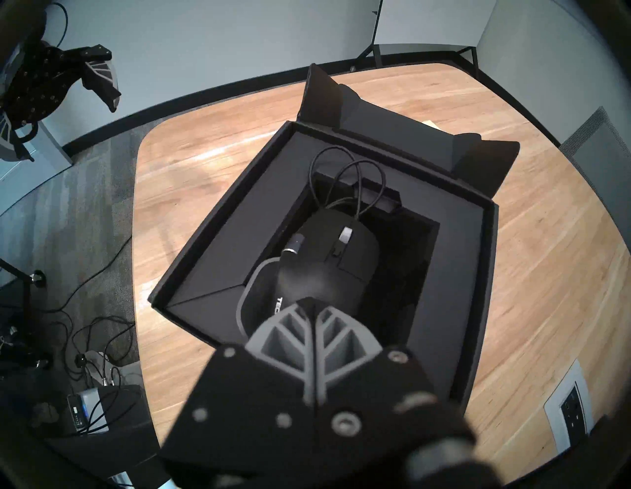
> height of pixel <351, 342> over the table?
~22 centimetres
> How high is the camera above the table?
~32 centimetres
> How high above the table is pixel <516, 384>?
~0 centimetres
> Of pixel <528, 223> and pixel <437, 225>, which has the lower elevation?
pixel <528, 223>
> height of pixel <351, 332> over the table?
~22 centimetres
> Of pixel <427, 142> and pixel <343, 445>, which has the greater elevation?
pixel <343, 445>
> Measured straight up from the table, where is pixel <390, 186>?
~15 centimetres
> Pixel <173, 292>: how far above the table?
~15 centimetres
